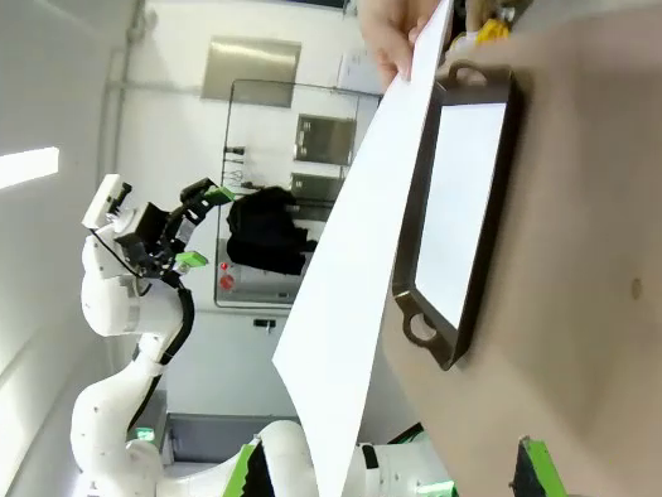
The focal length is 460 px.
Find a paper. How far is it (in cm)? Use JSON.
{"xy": [464, 163], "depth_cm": 59.5}
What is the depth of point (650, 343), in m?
0.30
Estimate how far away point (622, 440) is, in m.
0.32
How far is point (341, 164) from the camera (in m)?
4.12
